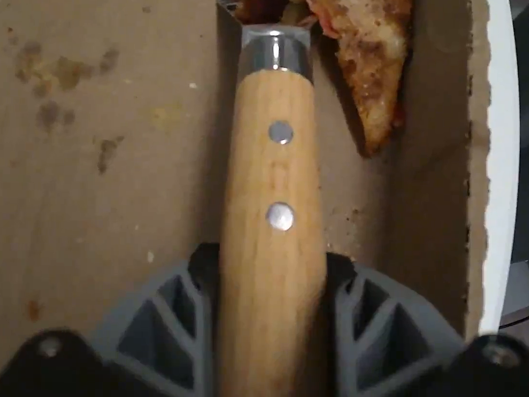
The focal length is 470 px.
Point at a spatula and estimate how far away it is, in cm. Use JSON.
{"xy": [270, 164], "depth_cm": 11.6}
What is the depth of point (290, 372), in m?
0.093
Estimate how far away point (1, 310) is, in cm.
12.0
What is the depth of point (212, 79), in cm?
15.0
